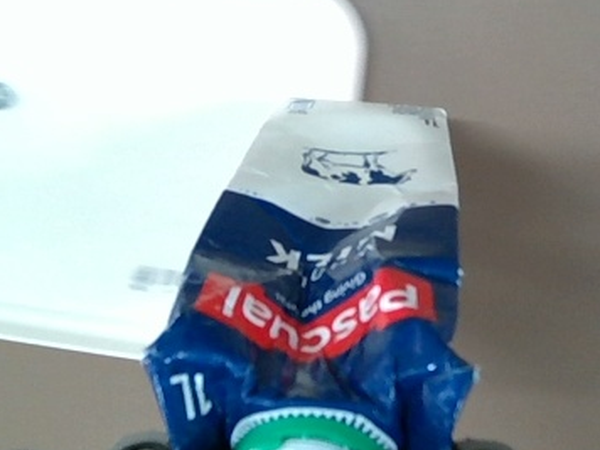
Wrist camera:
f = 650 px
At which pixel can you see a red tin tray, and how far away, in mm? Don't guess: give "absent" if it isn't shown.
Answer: absent
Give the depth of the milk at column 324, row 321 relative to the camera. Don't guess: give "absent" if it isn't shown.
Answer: 124 mm
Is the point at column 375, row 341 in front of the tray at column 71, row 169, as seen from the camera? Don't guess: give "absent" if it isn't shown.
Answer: yes
